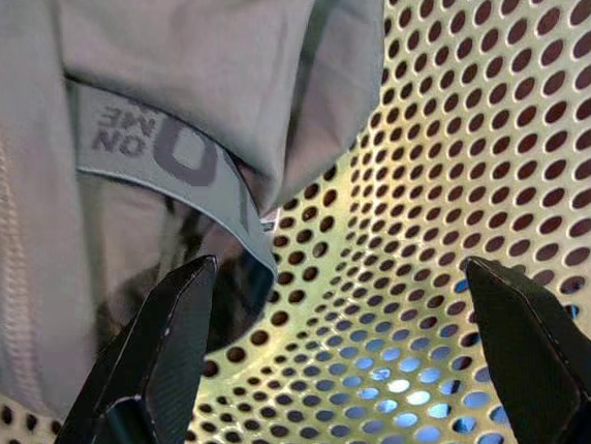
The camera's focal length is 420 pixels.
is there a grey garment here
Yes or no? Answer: Yes
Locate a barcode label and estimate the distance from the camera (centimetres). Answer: Not found
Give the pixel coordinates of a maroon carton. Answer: Maroon carton not found
